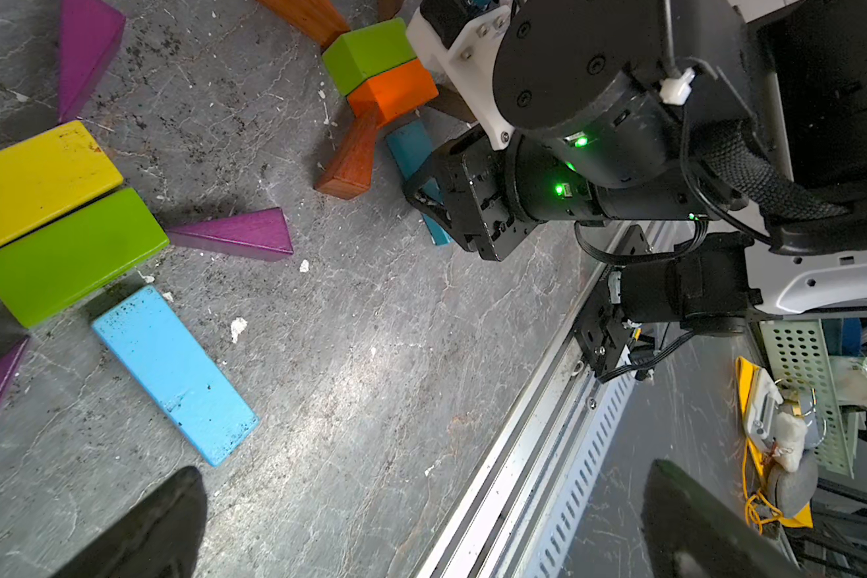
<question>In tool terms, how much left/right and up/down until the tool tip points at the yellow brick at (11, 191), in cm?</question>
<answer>left by 16.1 centimeters, up by 2.8 centimeters</answer>
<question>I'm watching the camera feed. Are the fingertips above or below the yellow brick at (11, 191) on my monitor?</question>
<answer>below</answer>
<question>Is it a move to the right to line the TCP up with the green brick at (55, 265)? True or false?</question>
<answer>false</answer>
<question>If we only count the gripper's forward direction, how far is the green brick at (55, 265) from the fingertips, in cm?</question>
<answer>9.2 centimeters</answer>
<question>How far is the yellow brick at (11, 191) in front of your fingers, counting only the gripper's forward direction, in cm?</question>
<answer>10.0 centimeters</answer>
